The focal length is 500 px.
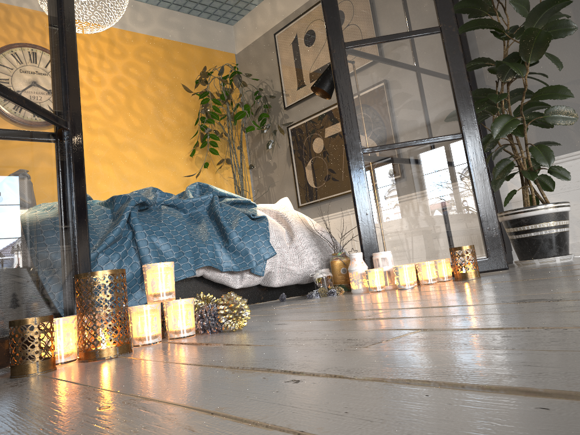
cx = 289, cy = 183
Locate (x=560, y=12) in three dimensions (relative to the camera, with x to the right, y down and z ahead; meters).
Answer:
(1.51, -0.95, 2.79)

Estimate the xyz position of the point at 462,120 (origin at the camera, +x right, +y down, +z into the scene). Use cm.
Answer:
(83, -30, 240)

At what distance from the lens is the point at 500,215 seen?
267 cm

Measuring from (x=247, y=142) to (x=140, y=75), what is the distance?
1316mm

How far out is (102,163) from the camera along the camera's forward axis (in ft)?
14.4

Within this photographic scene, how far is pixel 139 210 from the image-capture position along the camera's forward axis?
228 cm

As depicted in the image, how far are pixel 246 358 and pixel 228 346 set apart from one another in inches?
8.4

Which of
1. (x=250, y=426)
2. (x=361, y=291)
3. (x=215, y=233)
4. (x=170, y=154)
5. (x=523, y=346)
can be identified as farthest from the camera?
(x=170, y=154)

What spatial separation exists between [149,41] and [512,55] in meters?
3.54

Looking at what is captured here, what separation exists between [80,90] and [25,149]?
3.39 metres

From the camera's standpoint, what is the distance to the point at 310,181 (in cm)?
466

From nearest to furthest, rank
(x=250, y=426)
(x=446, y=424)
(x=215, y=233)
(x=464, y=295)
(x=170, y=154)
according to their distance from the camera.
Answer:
(x=446, y=424)
(x=250, y=426)
(x=464, y=295)
(x=215, y=233)
(x=170, y=154)

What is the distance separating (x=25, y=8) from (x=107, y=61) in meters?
3.43

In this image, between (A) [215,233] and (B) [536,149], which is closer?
(A) [215,233]

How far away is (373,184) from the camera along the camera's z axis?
2.41 m

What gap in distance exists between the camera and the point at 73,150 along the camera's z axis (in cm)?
153

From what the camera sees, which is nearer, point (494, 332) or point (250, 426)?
point (250, 426)

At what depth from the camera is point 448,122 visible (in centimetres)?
242

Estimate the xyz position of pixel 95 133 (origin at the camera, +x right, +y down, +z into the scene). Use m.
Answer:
(-1.71, -0.43, 4.40)

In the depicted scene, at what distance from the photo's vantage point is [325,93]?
3229 millimetres

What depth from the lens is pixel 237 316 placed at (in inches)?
49.0

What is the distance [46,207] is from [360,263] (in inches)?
52.9
